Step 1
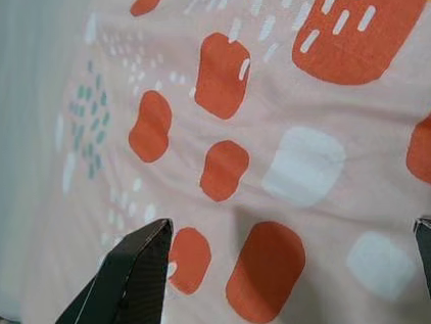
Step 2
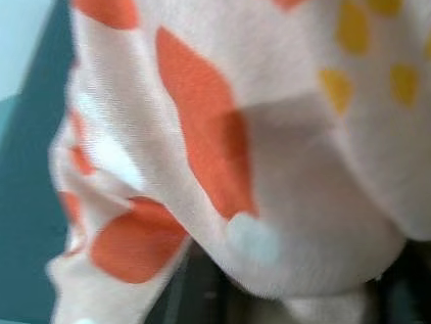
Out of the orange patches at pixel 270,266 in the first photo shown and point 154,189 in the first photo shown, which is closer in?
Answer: orange patches at pixel 270,266 in the first photo shown
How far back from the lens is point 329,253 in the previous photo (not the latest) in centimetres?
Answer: 12.7
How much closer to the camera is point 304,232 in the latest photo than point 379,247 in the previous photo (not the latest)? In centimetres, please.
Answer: 5.3
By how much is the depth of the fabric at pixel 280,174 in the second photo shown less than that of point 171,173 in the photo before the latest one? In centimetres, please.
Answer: 11.1
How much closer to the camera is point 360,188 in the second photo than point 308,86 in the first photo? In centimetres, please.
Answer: 6.9
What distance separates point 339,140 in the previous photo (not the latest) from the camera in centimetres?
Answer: 12.5
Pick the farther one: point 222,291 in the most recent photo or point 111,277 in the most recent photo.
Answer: point 111,277 in the most recent photo
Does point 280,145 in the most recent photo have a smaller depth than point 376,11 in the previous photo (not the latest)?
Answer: yes
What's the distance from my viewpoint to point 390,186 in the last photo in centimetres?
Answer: 6.0
